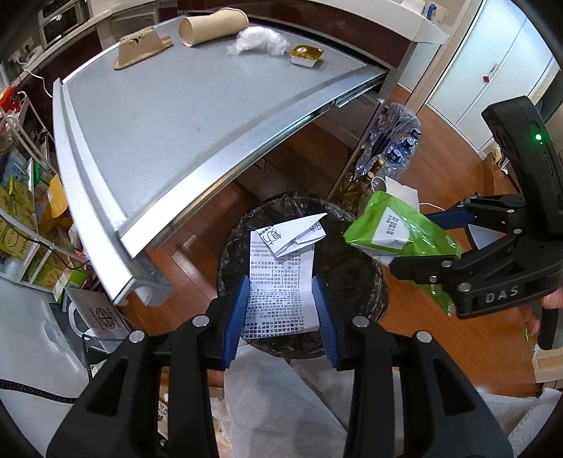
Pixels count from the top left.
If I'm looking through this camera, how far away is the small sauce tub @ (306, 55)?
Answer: approximately 0.188 meters
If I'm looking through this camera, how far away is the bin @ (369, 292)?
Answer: approximately 0.341 meters
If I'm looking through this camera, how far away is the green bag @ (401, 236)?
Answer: approximately 0.136 meters
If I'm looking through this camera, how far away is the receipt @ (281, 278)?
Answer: approximately 0.126 meters
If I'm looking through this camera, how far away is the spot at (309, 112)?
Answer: approximately 0.156 meters
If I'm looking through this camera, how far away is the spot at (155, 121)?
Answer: approximately 0.148 meters
